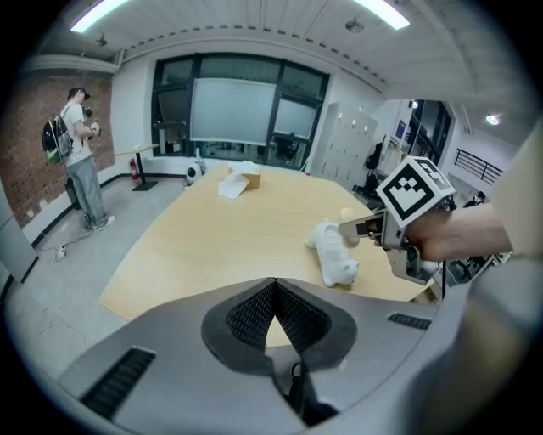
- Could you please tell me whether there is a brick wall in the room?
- Yes, there is a brick wall on the left side of the room.
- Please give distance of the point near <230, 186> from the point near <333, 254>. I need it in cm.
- ~44.0 centimeters
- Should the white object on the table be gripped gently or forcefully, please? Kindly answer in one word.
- Gently
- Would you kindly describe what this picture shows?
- A gripper's view over a light wooden table shows a white object near a second, hand-held gripper with a black-and-white marker, while a person stands in the background.
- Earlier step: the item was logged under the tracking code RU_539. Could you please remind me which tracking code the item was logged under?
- The item was logged under the tracking code RU_539.
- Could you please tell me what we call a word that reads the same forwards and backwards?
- A palindrome
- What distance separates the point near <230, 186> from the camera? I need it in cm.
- ~49.9 centimeters
